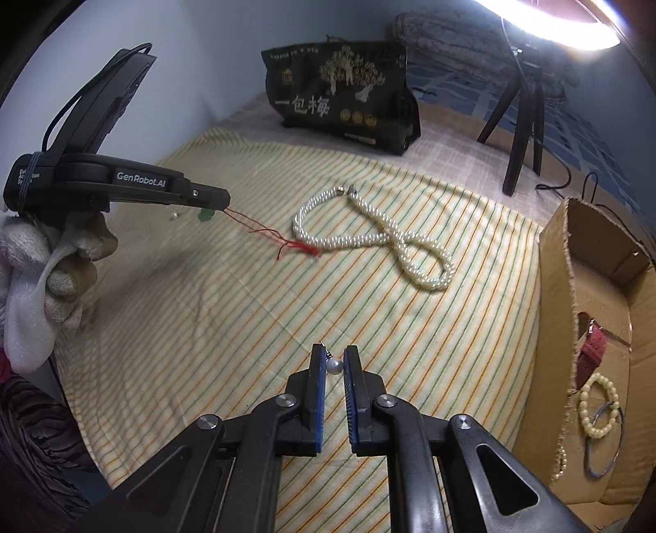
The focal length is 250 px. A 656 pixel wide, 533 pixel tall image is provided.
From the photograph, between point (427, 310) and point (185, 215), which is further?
point (185, 215)

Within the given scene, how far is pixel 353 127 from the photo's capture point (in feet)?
0.926

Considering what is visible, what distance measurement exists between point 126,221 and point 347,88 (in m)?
0.377

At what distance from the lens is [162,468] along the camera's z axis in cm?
4.3

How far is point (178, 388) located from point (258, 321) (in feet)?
0.301

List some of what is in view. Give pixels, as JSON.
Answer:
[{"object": "dark red strap", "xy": [592, 347]}, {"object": "cream bead bracelet", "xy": [600, 408]}]

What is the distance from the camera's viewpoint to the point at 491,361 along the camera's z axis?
14.7 cm

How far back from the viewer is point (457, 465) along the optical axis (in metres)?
0.052

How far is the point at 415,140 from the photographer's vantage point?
296 mm

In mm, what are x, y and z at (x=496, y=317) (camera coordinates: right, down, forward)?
(128, 25, 163)

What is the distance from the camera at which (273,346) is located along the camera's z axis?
0.177m

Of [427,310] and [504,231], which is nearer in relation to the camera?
[427,310]

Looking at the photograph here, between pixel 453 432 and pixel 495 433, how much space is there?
0.110 m

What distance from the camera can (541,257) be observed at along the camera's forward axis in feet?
0.578

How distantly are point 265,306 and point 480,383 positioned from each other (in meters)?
0.171

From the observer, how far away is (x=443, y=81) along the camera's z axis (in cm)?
51.3

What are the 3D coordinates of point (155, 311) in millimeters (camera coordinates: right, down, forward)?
(-174, 26, 207)
